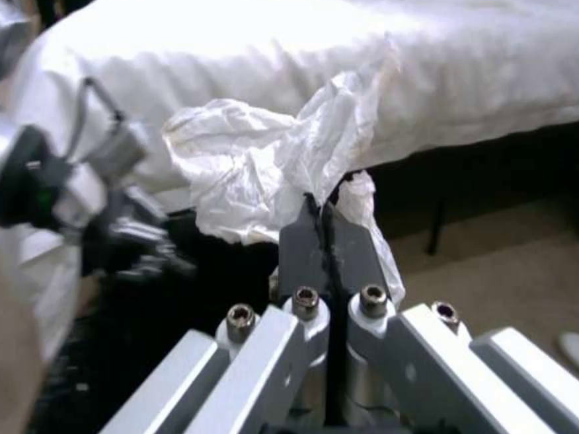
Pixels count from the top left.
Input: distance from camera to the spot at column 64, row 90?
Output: 47.6 cm.
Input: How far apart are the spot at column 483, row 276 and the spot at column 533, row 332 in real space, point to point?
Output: 18.3 cm.
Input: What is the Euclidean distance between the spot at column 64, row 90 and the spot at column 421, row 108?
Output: 67.7 cm.
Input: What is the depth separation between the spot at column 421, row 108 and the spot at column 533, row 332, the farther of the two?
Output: 12.4 cm.
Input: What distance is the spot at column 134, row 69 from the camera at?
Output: 50.7 cm.
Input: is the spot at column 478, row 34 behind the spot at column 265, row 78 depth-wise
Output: Yes.
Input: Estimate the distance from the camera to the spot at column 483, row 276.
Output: 99.4 cm.
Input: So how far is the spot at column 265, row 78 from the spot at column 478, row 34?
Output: 54.0 cm.
